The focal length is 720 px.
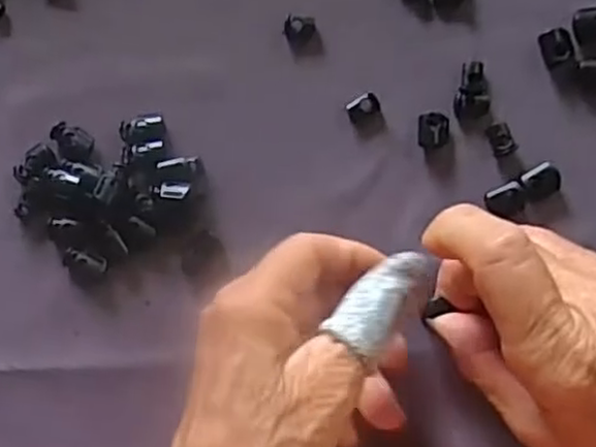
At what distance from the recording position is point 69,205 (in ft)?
1.053

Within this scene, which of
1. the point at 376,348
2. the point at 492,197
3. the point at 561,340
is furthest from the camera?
the point at 492,197

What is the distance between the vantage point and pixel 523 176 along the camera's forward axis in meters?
0.321

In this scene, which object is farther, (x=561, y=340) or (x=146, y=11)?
(x=146, y=11)

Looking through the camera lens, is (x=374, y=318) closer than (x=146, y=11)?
Yes

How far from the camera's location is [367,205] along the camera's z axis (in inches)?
12.86

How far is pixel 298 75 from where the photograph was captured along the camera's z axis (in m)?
0.331

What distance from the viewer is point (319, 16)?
13.09 inches

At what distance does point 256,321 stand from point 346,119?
0.377ft

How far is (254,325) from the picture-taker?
0.838ft

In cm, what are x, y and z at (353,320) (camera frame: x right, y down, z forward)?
(1.9, 3.4, 25.9)

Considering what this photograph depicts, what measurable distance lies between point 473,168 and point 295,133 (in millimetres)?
78

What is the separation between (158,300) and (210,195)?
5.4cm

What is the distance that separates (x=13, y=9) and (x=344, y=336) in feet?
0.740

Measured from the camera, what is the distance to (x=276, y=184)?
0.327 metres

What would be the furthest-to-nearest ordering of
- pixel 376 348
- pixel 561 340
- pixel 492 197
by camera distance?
pixel 492 197 > pixel 376 348 > pixel 561 340

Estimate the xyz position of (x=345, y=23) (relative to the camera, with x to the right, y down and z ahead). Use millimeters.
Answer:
(20, -91, 333)

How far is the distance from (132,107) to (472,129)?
0.498ft

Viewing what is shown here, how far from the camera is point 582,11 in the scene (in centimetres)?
32.3

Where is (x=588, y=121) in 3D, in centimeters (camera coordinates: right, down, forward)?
(11.9, -4.3, 32.3)

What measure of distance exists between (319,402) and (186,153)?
0.135 m

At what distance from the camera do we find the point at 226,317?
25.8 cm
